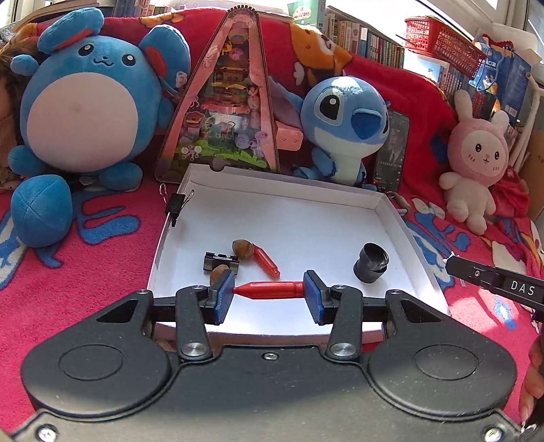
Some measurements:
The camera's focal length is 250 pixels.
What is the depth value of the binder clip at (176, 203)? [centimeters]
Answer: 25.0
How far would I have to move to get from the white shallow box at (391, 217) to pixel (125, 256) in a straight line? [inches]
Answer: 13.9
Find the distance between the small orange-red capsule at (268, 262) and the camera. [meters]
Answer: 0.250
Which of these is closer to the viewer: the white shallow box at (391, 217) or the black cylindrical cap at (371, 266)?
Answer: black cylindrical cap
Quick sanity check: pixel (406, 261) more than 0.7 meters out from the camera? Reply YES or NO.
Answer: NO
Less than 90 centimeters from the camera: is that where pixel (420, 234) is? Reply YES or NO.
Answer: YES
